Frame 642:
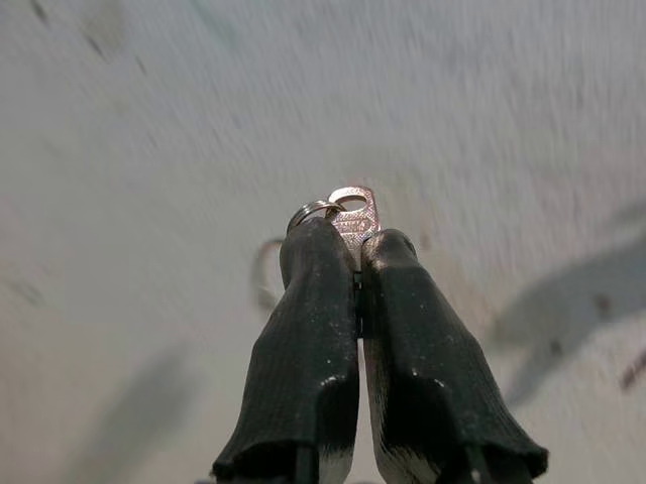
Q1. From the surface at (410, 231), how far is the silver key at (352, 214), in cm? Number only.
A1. 3.7

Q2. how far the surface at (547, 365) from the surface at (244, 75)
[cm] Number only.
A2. 16.6

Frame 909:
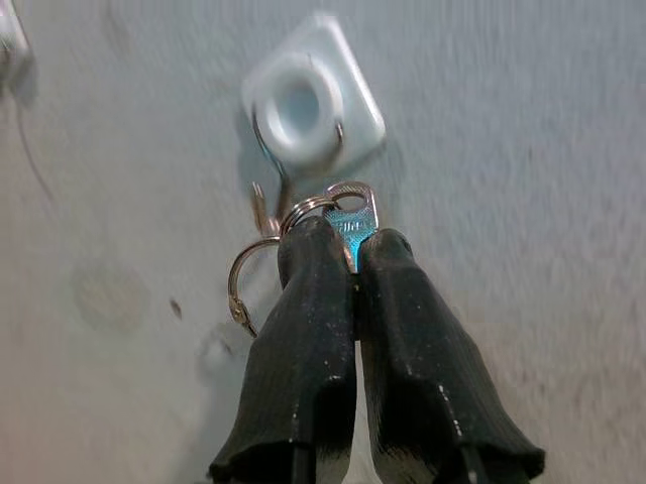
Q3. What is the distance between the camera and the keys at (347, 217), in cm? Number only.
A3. 12.6

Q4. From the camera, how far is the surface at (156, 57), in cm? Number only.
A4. 17.1

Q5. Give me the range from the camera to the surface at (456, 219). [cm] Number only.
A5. 11.7

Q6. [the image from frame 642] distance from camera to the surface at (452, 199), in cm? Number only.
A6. 15.1

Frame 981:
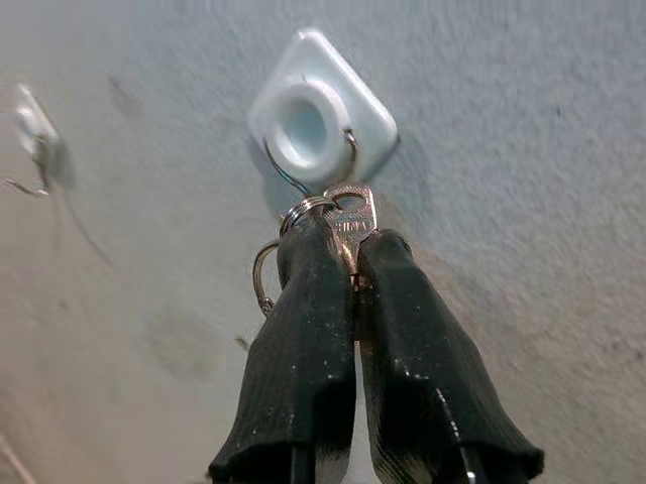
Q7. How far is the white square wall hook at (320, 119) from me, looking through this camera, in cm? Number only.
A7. 12.3

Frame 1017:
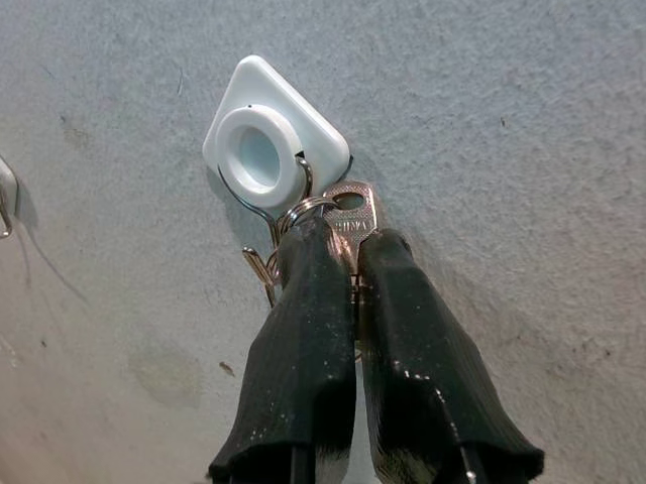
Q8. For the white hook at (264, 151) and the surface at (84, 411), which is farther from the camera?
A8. surface at (84, 411)

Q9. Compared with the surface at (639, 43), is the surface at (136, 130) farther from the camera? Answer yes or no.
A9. yes

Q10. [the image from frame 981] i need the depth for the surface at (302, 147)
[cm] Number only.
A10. 13.0

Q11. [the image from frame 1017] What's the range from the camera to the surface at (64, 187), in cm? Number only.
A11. 21.1

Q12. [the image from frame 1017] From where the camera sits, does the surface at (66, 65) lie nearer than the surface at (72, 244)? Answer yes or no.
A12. yes

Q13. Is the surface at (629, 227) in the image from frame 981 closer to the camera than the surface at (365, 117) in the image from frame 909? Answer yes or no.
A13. yes

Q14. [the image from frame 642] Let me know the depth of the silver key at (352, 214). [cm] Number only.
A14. 13.4

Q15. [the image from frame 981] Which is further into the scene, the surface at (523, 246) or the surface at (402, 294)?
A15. surface at (523, 246)

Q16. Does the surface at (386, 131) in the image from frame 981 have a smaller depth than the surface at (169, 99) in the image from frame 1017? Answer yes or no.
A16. yes

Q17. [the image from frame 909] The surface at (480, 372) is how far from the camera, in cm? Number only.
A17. 6.2

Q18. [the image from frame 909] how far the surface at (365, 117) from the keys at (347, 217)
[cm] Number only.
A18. 3.0

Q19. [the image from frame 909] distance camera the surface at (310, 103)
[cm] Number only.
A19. 12.7

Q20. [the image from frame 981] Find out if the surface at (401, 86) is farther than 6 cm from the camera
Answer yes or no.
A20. yes

